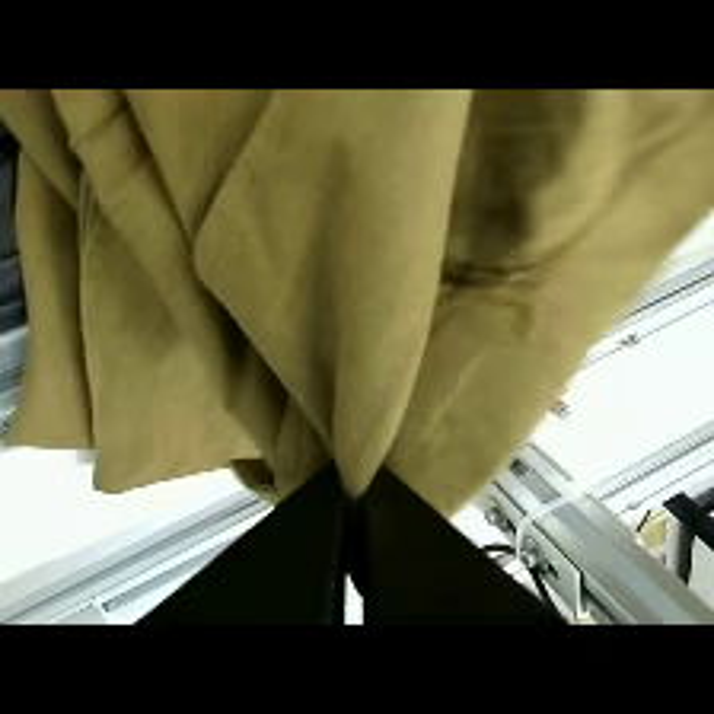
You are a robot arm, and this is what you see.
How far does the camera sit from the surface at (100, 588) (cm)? 36.8 cm
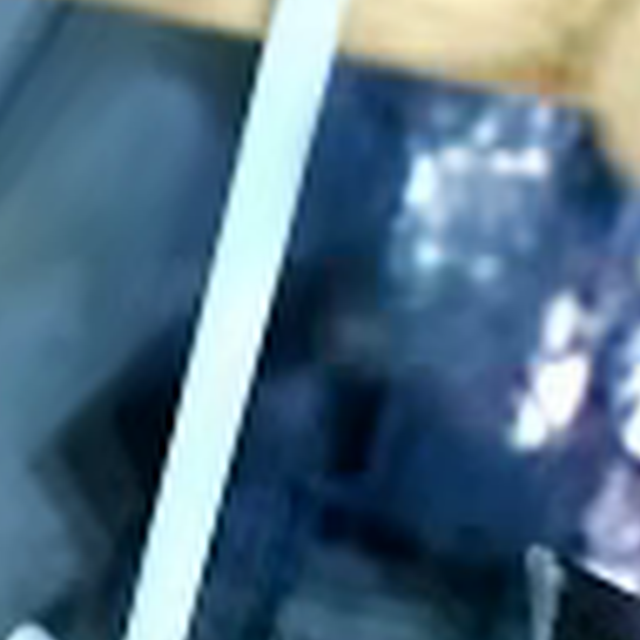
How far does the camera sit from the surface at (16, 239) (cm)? 20.1 cm
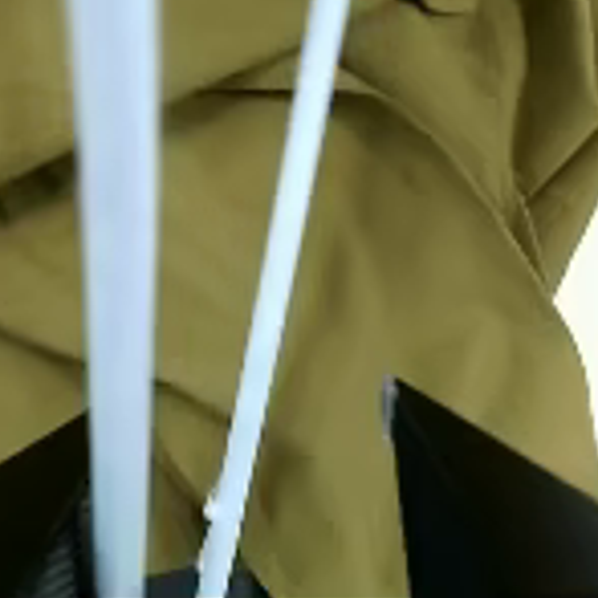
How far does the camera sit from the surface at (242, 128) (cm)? 28.2 cm
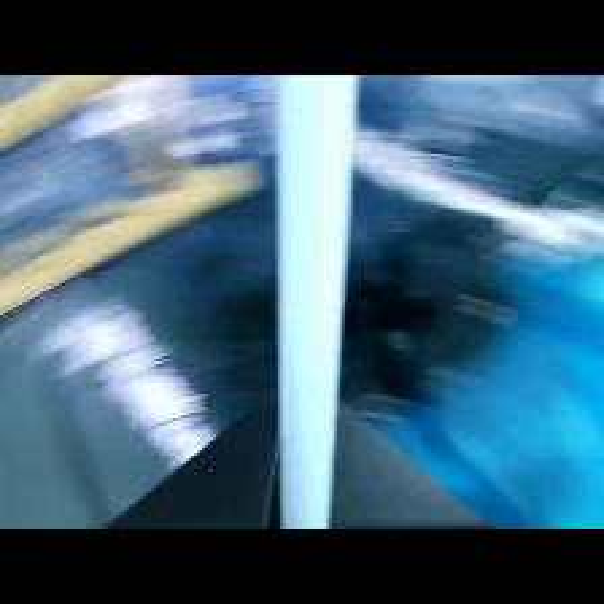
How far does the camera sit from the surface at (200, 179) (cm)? 43.3 cm
